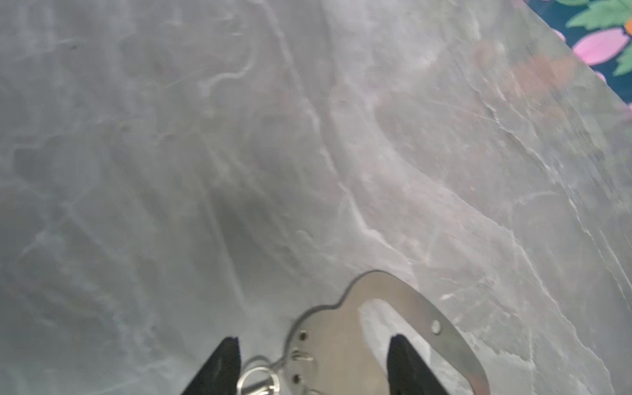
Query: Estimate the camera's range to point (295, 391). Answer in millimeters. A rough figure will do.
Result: About 143 mm.
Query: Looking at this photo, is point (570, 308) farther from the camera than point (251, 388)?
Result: Yep.
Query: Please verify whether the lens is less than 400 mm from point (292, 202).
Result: Yep.
